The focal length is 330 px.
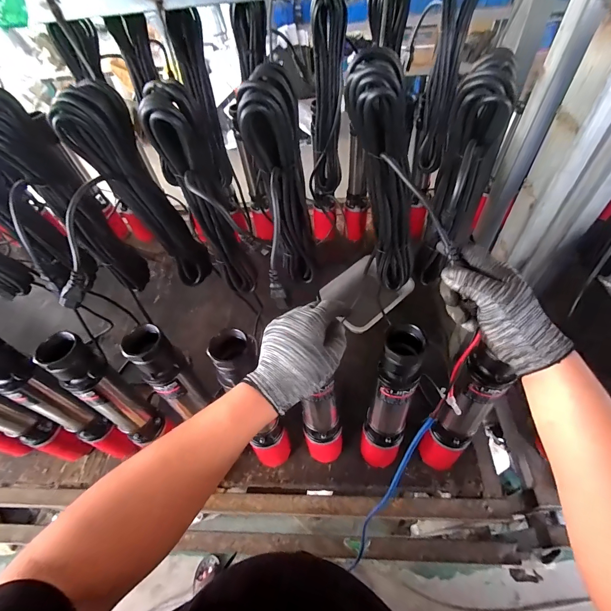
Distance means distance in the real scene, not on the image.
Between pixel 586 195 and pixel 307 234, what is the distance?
447mm

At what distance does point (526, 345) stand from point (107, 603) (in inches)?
18.32

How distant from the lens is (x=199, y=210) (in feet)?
1.591

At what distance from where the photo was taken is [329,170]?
2.540ft

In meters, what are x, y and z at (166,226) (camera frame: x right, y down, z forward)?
(-0.221, -0.126, 0.531)

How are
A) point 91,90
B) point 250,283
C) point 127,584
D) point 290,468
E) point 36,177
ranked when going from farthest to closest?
point 290,468
point 250,283
point 36,177
point 91,90
point 127,584

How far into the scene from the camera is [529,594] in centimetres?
117.7

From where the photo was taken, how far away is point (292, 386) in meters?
0.377

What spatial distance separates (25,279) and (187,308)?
0.449m

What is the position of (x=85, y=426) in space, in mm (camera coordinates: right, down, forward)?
(-428, 235, 649)

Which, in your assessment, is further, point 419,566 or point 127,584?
point 419,566

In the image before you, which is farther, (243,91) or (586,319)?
(586,319)

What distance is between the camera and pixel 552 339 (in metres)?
0.328

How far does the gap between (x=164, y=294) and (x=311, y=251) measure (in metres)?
0.736

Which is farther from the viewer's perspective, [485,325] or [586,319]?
[586,319]

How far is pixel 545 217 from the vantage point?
0.500 metres

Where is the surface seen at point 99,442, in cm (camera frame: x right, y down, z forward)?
(-42.7, 28.4, 69.3)

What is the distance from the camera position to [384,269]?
562mm

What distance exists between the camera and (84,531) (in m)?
0.295

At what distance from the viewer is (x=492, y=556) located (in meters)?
0.630

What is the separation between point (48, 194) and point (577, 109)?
26.94 inches

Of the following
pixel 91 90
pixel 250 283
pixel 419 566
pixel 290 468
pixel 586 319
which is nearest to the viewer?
pixel 91 90

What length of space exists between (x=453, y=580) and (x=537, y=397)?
4.372 feet
